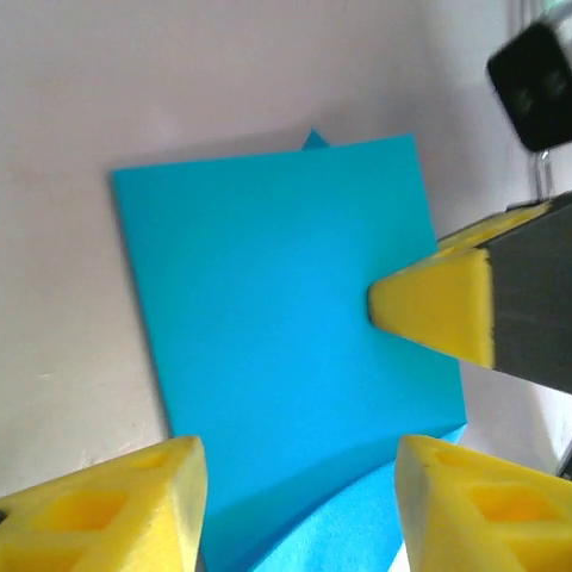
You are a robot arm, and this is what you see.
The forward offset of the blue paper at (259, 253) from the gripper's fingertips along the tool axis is 6 cm.
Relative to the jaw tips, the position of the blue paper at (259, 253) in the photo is higher.
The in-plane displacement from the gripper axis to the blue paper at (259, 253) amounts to 1 cm to the left and 2 cm up.
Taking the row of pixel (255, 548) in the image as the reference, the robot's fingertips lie above it.
